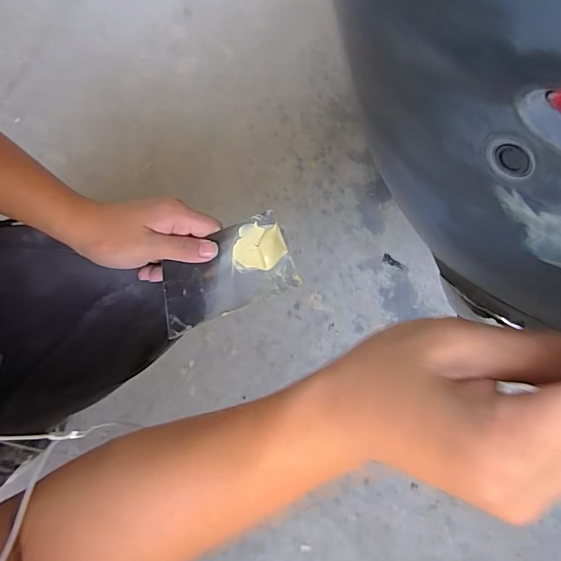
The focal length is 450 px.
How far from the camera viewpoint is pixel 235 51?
1.019 metres

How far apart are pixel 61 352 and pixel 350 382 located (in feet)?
0.976

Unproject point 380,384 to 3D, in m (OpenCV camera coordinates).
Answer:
(0.042, 0.043, 0.187)

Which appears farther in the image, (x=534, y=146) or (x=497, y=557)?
(x=497, y=557)

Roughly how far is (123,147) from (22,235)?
1.699 feet

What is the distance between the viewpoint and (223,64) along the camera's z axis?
1.003m

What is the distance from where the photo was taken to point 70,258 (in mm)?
417

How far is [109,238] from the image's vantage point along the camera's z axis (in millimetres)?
381

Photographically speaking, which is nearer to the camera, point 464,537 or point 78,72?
point 464,537

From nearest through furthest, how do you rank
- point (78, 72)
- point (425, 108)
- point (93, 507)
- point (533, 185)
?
point (533, 185) < point (425, 108) < point (93, 507) < point (78, 72)

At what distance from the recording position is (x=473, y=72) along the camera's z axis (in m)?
0.160

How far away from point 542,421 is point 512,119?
10.8cm

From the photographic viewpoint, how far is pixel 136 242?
1.240 ft

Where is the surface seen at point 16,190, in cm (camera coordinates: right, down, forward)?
(-20.9, -7.3, 36.7)

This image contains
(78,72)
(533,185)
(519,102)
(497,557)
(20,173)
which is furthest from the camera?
(78,72)

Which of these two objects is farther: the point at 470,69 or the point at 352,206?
the point at 352,206

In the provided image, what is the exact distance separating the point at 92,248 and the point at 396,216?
1.800ft

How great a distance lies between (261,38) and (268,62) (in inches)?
3.49

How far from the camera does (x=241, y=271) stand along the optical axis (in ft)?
1.338

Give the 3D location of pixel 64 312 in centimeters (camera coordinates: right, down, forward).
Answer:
(-18.6, 2.7, 40.4)

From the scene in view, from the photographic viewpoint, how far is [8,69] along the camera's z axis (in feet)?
3.451

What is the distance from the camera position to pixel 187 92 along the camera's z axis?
96.5cm

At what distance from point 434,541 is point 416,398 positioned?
490 mm
